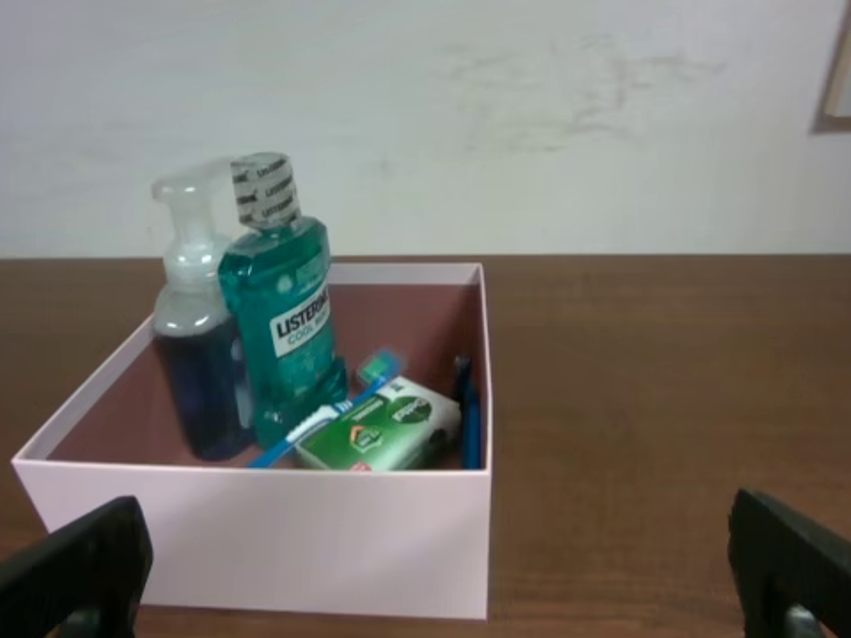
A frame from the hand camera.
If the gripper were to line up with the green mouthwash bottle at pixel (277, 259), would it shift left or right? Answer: left
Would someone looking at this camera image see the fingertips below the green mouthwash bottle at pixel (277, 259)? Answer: yes
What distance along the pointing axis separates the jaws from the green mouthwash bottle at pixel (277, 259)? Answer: 21 centimeters
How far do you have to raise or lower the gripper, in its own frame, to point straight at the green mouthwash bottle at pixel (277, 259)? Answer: down by 3 centimeters
